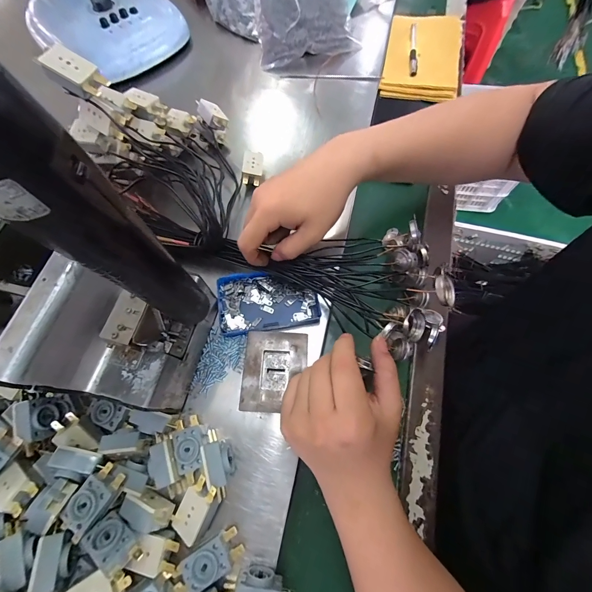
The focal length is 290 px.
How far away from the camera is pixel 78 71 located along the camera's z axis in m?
0.26

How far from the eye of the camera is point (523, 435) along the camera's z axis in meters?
0.25

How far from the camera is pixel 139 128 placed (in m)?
0.34

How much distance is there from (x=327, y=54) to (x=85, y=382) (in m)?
0.62

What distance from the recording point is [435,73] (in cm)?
63.6

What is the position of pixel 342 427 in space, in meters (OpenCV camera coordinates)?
(0.031, 0.088, 0.196)

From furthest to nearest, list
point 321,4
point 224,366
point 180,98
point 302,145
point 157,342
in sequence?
point 302,145 → point 180,98 → point 321,4 → point 224,366 → point 157,342

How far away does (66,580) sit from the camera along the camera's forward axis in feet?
0.77

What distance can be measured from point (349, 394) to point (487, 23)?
1.66 meters

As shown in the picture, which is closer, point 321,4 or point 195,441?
point 195,441

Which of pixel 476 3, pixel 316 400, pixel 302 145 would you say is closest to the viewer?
pixel 316 400

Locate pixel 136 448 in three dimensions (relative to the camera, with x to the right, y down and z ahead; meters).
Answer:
(-0.148, 0.142, 0.272)

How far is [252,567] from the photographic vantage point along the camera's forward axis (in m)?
0.25

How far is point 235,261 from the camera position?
34.5 cm

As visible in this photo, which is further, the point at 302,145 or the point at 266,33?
the point at 302,145

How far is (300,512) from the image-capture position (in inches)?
11.32

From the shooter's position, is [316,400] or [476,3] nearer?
[316,400]

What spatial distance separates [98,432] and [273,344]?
0.19m

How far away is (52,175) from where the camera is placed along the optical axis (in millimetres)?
100

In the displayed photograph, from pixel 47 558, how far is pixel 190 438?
0.417ft

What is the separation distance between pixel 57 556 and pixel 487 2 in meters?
1.81

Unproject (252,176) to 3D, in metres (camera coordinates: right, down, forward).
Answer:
(-0.058, -0.160, 0.389)

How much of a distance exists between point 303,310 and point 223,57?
25.67 inches
